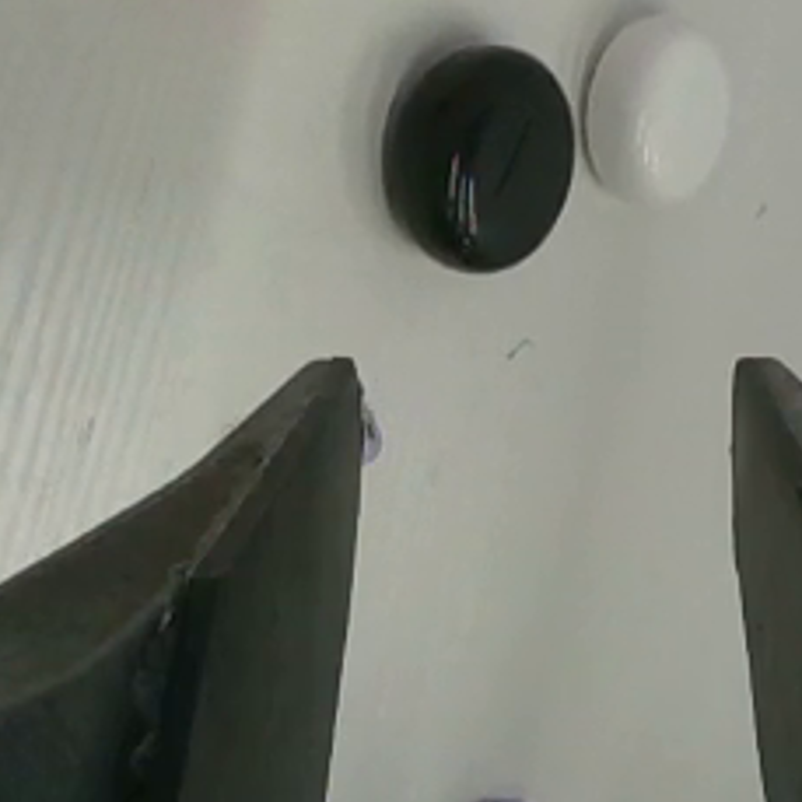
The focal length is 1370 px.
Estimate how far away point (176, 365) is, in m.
0.247
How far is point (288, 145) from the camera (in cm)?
26.2
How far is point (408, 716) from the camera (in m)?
0.319
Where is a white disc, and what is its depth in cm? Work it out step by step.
Location: (656, 124)
Edge pixels: (658, 19), (658, 201)
Apparent span = 201 - 19 = 182 px
Real span: about 4.5 cm
Distance = focal length * real span / apparent span = 1370 * 4.5 / 182 = 33.9 cm
